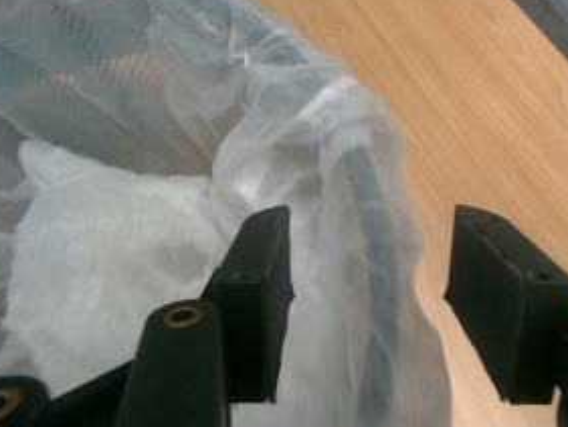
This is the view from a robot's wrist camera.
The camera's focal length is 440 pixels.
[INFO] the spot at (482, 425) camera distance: 33.1 cm.
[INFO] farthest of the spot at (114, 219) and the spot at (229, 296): The spot at (114, 219).
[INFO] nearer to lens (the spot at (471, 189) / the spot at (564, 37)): The spot at (471, 189).
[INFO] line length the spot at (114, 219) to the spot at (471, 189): 32.6 cm.
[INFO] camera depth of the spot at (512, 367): 7.1 cm.
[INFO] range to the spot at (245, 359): 7.5 cm.
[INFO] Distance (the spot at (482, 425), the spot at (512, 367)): 31.9 cm.
